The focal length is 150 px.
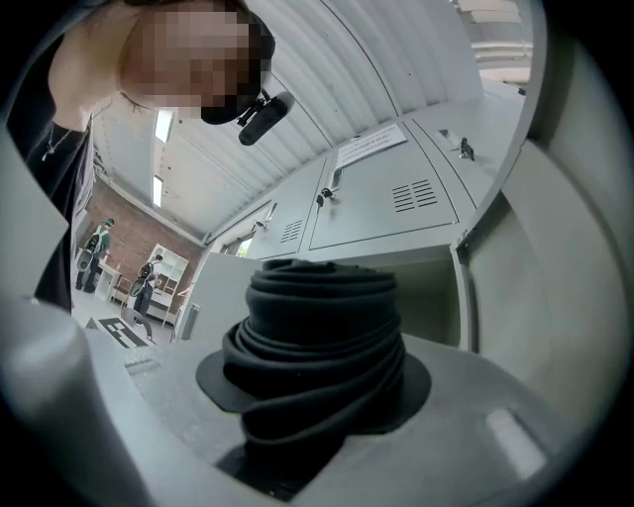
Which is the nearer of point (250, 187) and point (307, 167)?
point (307, 167)

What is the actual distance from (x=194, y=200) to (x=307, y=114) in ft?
9.219

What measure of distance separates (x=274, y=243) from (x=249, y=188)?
2.206m

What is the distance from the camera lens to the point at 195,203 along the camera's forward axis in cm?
261.3

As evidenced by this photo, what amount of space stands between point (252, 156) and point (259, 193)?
654 mm

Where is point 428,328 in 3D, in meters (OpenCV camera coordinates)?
(0.363, 0.246, 0.386)

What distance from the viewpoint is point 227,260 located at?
1.138ft

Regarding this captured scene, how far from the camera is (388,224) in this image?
0.220 meters

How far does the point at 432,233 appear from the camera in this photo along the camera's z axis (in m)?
0.170

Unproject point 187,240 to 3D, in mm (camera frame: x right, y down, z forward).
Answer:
(-3696, -348, 3541)

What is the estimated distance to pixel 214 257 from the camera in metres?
0.356

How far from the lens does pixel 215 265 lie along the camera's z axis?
1.129ft

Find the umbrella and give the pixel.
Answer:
[317,318]

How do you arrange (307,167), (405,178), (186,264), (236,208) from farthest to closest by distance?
1. (186,264)
2. (236,208)
3. (307,167)
4. (405,178)

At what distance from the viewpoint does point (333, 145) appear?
1381mm

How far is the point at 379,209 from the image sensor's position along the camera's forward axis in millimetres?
245

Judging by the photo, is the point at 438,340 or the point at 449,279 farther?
the point at 438,340

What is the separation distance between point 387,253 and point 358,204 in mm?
129
